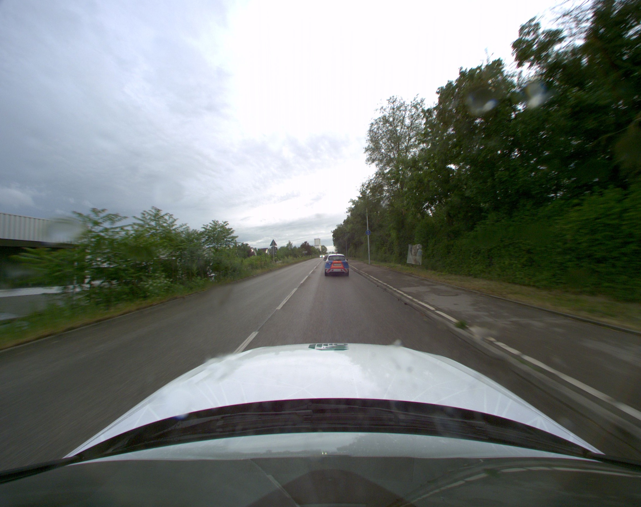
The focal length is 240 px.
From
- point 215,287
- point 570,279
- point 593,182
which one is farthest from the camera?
point 215,287

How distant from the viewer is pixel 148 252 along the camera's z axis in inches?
337

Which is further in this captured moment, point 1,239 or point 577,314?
point 1,239

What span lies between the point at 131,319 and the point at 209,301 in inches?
91.5

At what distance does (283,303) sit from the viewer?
759 centimetres

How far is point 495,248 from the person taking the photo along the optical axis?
31.2ft

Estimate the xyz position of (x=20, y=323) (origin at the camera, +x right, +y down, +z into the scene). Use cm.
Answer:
(-577, 134, 454)

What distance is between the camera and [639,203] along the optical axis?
5206 millimetres

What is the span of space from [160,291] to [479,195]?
1220 centimetres

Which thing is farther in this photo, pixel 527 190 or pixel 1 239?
pixel 1 239

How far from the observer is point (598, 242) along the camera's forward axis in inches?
228

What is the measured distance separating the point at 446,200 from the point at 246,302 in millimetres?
10432

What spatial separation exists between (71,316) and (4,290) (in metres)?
16.3

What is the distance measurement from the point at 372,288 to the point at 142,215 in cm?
981

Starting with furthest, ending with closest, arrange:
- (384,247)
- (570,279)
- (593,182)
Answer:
(384,247) → (593,182) → (570,279)

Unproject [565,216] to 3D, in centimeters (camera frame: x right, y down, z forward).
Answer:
(667, -98, 665)

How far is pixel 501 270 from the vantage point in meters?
9.23

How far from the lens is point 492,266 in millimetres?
9783

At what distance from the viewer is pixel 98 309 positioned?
18.7 feet

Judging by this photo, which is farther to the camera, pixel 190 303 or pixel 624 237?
pixel 190 303

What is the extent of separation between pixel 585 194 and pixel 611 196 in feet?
6.38

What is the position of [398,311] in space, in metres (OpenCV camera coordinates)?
(1.93, 1.53, 6.31)

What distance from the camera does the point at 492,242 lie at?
378 inches
